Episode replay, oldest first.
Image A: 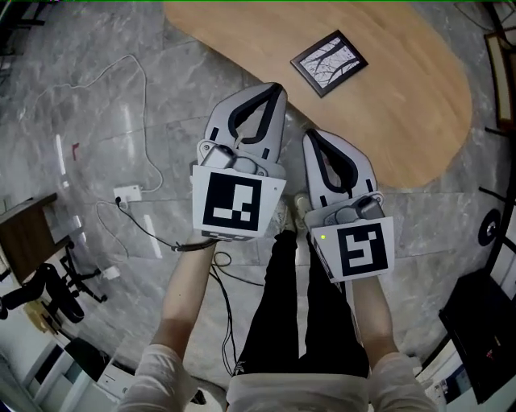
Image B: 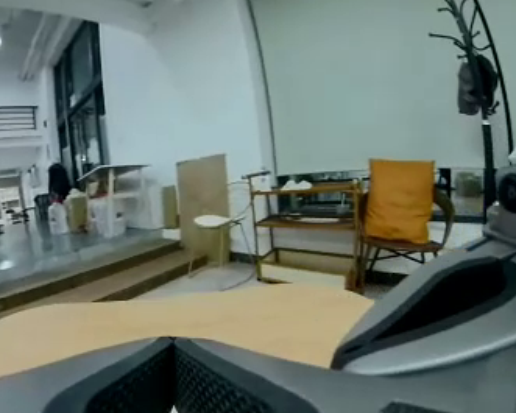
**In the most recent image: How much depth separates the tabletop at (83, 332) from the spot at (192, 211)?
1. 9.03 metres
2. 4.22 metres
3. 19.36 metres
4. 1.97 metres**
4.

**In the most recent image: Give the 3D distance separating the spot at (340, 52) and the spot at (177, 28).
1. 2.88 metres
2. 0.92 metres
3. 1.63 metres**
3.

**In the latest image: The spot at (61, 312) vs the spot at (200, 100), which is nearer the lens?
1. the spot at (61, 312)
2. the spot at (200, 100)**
1.

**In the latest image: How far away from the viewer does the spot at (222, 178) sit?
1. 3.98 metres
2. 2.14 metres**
2.

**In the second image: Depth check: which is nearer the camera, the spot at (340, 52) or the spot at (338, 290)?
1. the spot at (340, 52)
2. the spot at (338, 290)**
2.

